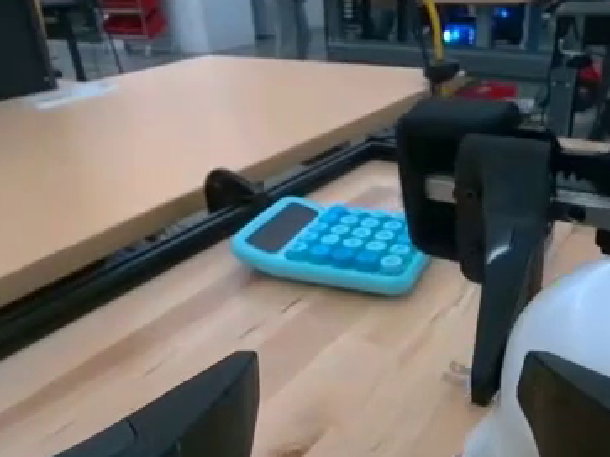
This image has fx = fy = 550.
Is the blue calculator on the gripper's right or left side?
From what I can see, left.
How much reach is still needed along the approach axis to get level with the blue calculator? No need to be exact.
Close to 322 mm.
